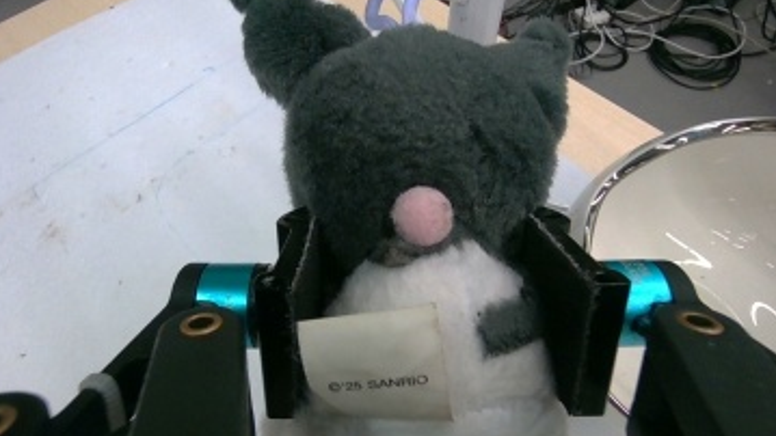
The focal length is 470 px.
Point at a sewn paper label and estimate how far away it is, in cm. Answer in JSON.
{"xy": [375, 363], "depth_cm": 6.9}
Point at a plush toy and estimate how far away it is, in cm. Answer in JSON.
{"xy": [429, 111], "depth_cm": 7.9}
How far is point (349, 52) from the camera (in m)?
0.08
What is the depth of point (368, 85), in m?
0.08
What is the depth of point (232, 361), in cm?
6.1
